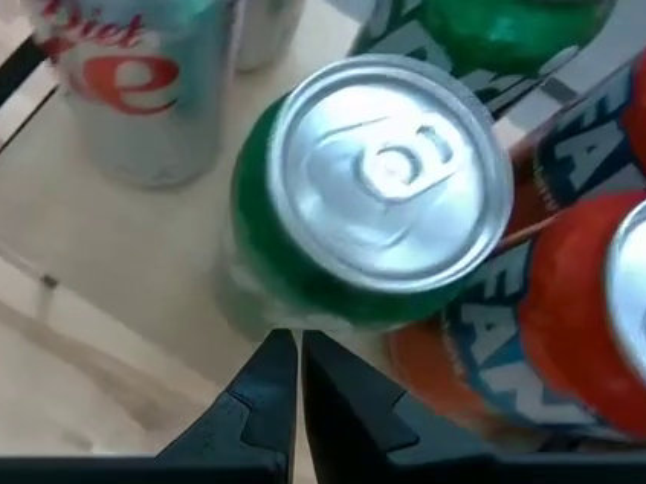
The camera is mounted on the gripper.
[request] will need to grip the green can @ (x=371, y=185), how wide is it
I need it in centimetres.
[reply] About 6.2 centimetres.
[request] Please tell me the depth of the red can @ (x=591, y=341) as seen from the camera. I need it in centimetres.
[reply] About 11.4 centimetres.
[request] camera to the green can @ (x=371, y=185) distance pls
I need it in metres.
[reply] About 0.102 metres.
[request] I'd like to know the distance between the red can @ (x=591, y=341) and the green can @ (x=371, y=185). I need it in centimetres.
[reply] About 6.4 centimetres.
